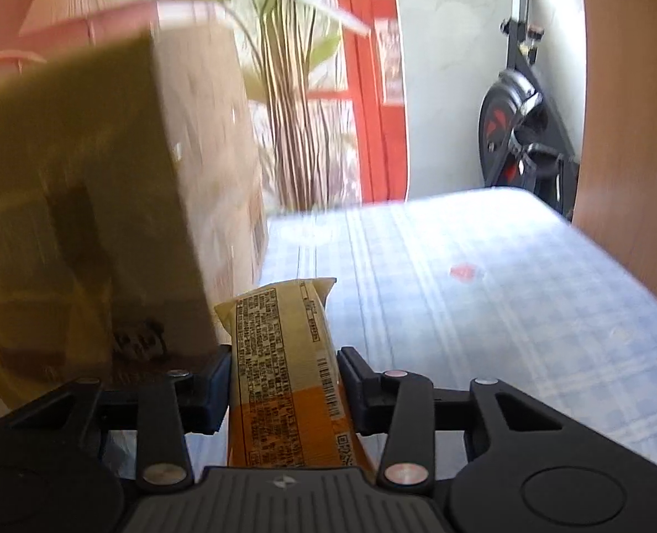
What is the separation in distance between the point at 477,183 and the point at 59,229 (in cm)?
167.2

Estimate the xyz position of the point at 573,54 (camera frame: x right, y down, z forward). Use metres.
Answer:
(0.839, -0.683, 1.060)

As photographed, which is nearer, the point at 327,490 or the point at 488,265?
the point at 327,490

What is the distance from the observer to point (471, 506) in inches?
1.95

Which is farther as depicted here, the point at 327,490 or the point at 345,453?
the point at 345,453

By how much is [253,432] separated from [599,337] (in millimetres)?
271

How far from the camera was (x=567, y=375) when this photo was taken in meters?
0.23

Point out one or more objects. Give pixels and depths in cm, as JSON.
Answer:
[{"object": "tall leafy plant", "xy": [282, 53], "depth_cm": 56.4}, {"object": "cream-and-orange snack packet", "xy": [288, 384], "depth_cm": 11.3}, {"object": "cardboard box", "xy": [55, 218], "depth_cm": 17.9}, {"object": "exercise bike", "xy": [519, 108], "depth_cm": 106.4}, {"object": "pale blue checked cloth", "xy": [481, 284], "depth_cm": 32.9}]

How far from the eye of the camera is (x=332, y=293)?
0.34 m

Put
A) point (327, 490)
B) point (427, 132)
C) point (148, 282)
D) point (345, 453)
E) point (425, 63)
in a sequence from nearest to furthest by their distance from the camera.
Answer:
point (327, 490), point (345, 453), point (148, 282), point (425, 63), point (427, 132)

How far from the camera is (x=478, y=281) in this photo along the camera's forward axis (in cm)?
33.3

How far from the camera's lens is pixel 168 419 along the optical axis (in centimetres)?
7.1

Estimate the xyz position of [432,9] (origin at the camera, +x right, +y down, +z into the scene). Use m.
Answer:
(0.424, -0.972, 1.321)

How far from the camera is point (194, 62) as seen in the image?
19.6cm

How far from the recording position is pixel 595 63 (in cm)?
34.3

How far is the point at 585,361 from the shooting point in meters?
0.24

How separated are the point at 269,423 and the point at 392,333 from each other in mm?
197

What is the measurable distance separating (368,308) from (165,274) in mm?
168
